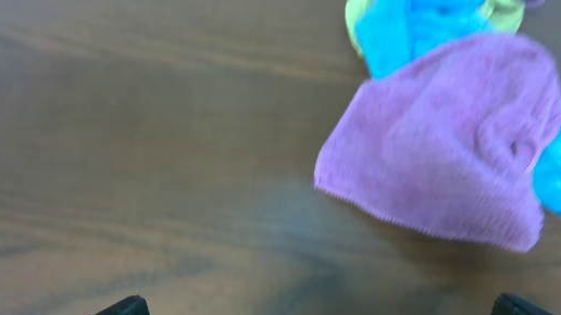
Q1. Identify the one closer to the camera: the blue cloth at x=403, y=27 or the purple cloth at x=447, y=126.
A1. purple cloth

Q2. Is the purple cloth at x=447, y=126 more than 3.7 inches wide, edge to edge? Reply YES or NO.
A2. YES

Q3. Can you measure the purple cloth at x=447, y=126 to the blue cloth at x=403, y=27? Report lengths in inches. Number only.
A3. 4.7

